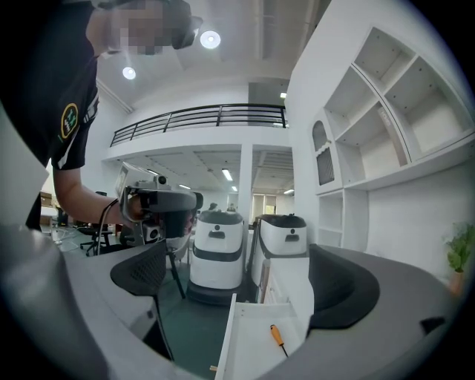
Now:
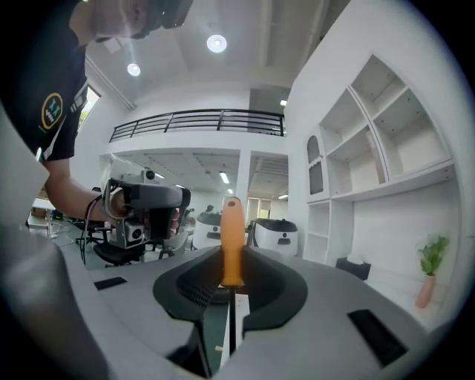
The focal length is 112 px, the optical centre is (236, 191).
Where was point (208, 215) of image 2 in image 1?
[209, 213]
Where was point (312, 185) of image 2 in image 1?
[321, 175]
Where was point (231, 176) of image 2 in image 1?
[234, 172]
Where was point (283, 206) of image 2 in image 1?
[288, 201]
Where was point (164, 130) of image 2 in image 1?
[163, 131]
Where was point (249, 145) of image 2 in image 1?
[250, 139]
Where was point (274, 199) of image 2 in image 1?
[279, 194]
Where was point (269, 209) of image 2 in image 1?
[274, 205]
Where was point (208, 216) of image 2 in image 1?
[209, 214]
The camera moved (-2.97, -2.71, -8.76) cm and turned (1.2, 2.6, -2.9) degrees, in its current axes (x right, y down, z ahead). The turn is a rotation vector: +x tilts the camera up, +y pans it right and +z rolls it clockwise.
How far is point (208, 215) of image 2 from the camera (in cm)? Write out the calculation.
Match in image 1: (209, 213)
Lens distortion: small
Corrected for the turn = (209, 213) rotated by (-1.2, -2.6, 2.9) degrees = (202, 214)
Parallax in x = 202 - 208 = -6 px, too small to triangulate
Depth ≈ 124.7 cm
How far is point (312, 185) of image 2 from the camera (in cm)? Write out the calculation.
Match in image 1: (321, 175)
Lens distortion: too large to triangulate
Depth ≈ 85.3 cm
